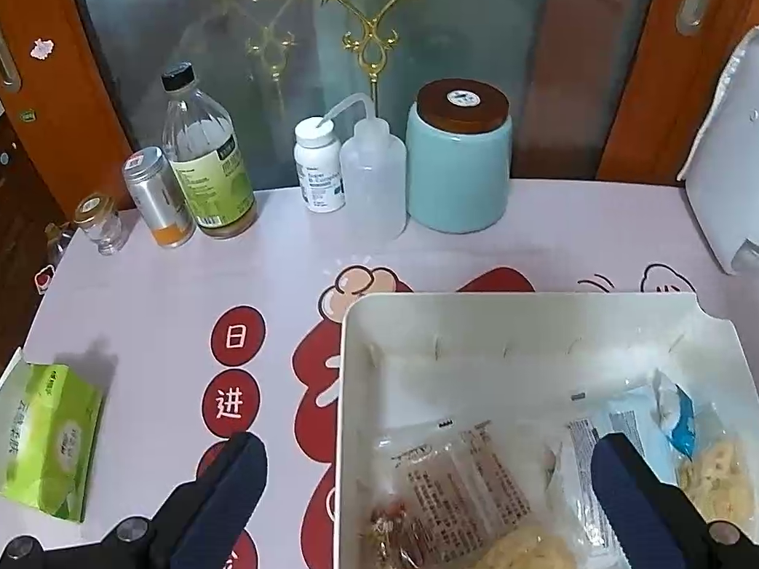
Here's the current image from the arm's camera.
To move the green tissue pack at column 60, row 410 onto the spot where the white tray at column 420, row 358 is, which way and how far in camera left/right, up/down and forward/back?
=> right 30 cm, up 4 cm and forward 10 cm
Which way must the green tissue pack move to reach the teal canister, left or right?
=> right
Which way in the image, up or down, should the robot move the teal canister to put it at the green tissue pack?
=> down
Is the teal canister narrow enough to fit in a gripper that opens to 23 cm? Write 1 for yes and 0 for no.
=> 1
